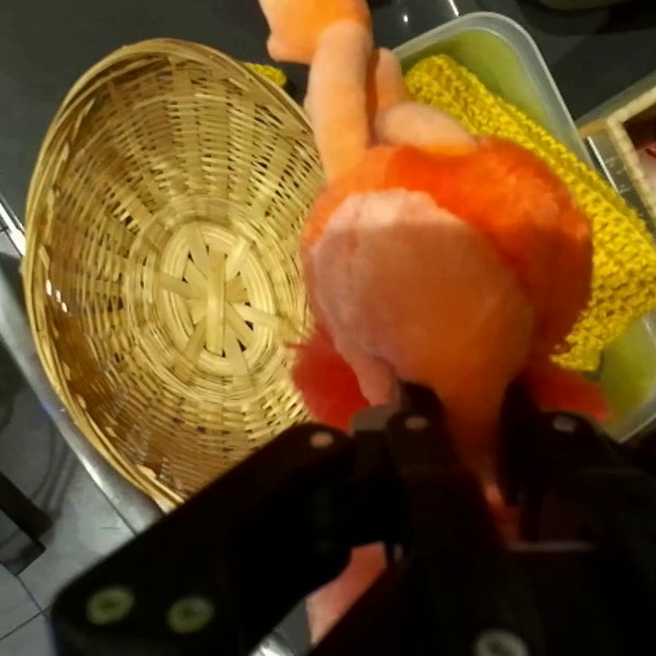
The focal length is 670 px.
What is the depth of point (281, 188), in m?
0.358
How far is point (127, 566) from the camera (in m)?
0.089
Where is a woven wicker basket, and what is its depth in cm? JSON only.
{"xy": [177, 180], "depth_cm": 35.3}
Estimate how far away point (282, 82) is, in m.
0.354
